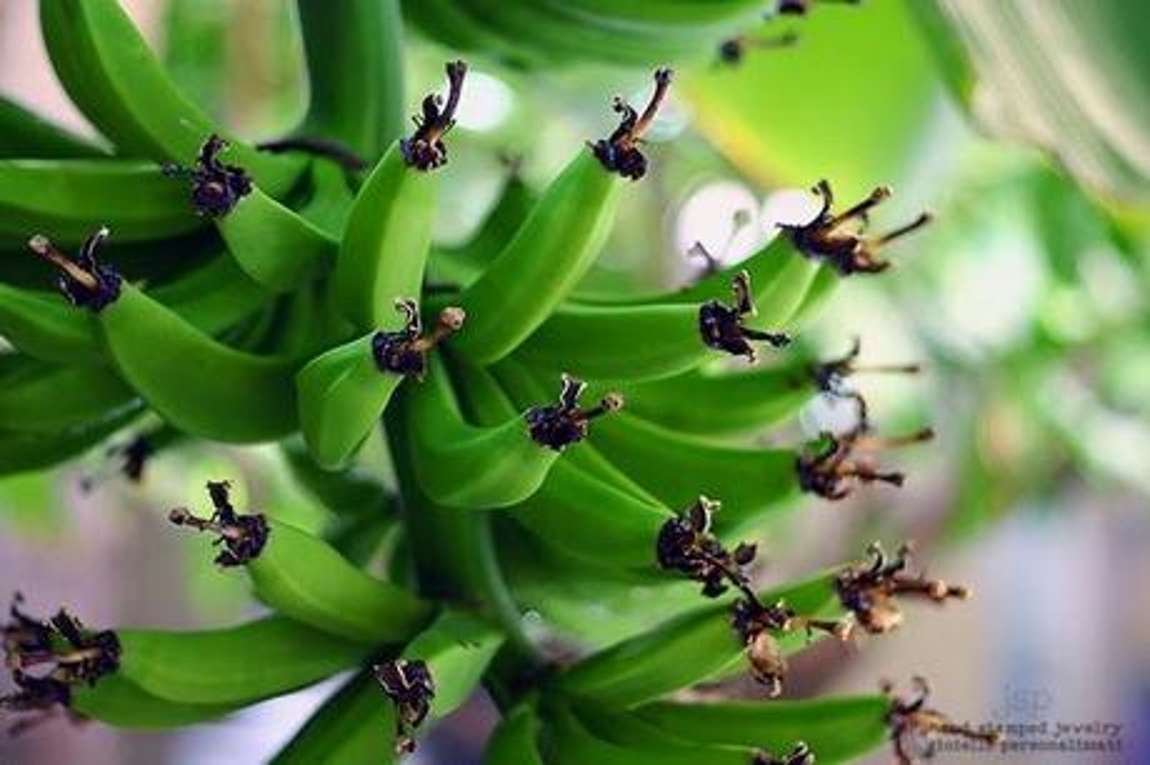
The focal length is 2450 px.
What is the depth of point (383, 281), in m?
0.925
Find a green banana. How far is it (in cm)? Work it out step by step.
Location: (558, 238)
Edge pixels: (471, 358), (668, 71)
Span in pixels = sqrt((668 - 471)**2 + (358 - 71)**2) = 348 px
Actual span ~ 13.0 cm
Distance = focal length * actual span / span in pixels = 2450 * 13.0 / 348 = 91.5 cm
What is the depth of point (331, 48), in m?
1.062
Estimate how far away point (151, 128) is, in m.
0.972
